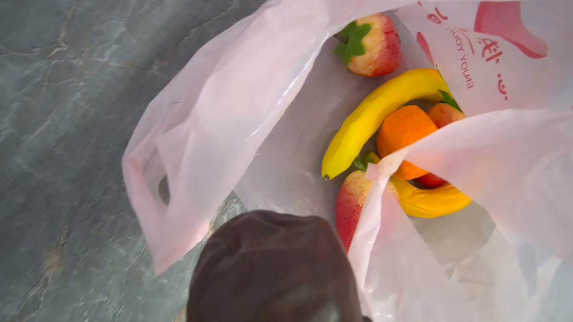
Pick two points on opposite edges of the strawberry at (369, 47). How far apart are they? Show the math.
Physical span ≈ 5.4 cm
Edges: (341, 58), (399, 37)
Span in pixels = √((399 − 341)² + (58 − 37)²) = 62 px
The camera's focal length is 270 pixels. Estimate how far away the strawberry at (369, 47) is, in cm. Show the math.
Distance from the camera = focal length × physical span / span in pixels = 270 × 5.4 / 62 = 23.5 cm
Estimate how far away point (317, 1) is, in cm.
14.1
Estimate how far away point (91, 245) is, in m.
0.204
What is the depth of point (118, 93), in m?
0.217
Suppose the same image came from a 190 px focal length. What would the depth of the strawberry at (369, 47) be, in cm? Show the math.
Distance from the camera = focal length × physical span / span in pixels = 190 × 5.4 / 62 = 16.5 cm
